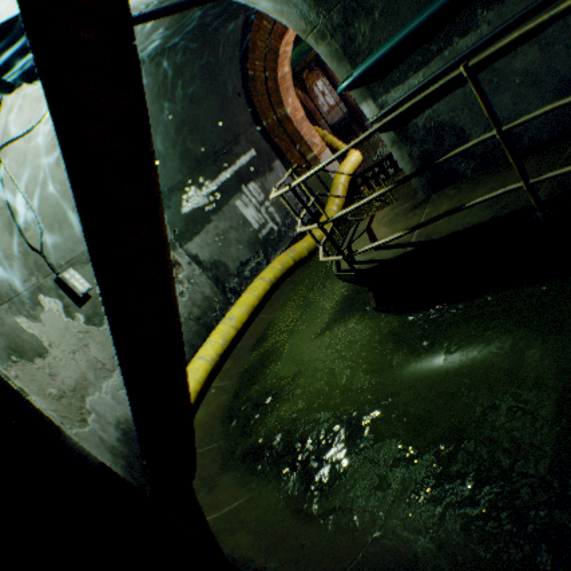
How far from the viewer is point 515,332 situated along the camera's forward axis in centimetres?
385

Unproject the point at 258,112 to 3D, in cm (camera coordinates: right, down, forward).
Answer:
(-60, -419, 1107)

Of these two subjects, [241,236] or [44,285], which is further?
[241,236]

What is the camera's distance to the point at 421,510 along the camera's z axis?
2.83 metres

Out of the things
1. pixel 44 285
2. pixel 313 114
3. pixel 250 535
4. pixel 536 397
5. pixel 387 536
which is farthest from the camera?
pixel 313 114

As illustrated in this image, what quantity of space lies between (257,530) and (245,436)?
1905 mm

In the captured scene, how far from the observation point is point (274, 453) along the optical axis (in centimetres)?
474

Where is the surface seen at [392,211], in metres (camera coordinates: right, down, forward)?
(1.49, -0.99, 5.88)

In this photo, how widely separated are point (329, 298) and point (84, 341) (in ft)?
13.1

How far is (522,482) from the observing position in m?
2.54

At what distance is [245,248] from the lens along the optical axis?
956cm

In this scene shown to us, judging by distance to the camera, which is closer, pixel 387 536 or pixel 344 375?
pixel 387 536

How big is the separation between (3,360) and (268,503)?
3.10m

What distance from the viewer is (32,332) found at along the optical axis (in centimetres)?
546

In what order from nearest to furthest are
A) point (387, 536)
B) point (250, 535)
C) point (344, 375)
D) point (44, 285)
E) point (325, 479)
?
1. point (387, 536)
2. point (250, 535)
3. point (325, 479)
4. point (344, 375)
5. point (44, 285)

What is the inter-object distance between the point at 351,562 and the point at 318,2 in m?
5.00

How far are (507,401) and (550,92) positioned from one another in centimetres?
293

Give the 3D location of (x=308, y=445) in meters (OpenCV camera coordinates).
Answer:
(0.25, 1.73, 4.45)

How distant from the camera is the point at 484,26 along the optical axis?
4.00 metres

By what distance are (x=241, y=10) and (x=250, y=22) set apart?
4.46 feet

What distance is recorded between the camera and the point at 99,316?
21.8 ft

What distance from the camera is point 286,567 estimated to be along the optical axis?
2.91 meters

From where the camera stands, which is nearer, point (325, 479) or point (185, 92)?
point (325, 479)
